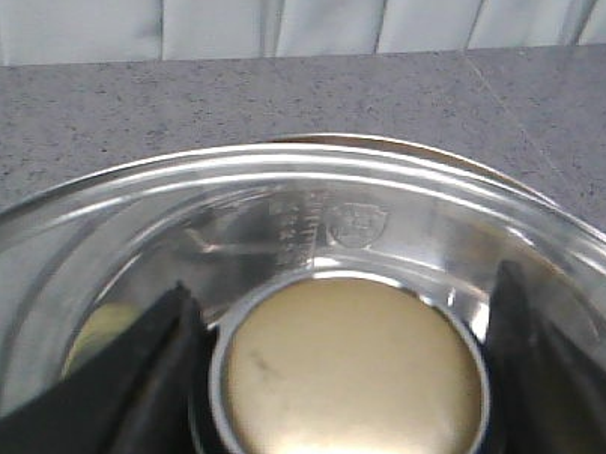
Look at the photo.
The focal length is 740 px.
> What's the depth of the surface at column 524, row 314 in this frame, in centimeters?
10.8 centimeters.
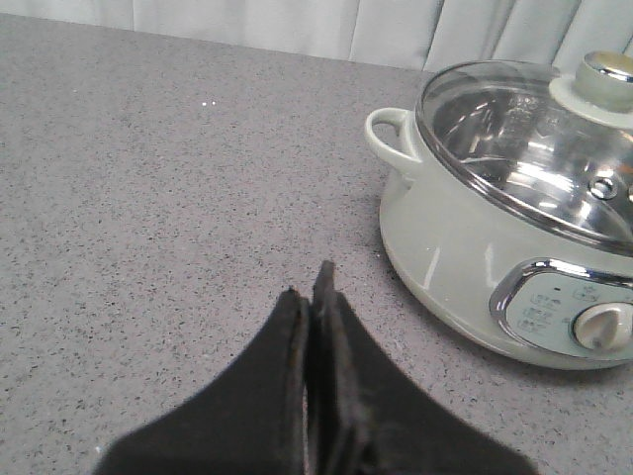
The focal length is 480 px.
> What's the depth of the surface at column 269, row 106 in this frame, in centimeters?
60.6 centimeters.
